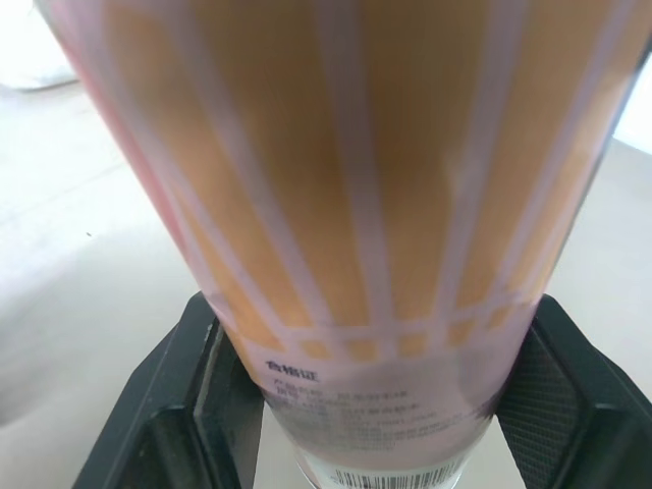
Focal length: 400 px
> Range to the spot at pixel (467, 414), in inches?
That's 2.5 inches.
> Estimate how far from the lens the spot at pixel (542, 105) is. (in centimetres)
I'd say 4.1 centimetres.
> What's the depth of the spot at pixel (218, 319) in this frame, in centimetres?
Approximately 6.2 centimetres.
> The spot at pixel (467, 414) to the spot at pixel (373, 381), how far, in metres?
Around 0.020 metres.
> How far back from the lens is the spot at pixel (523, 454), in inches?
Approximately 2.7 inches.
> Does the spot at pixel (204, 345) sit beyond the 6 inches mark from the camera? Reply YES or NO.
NO
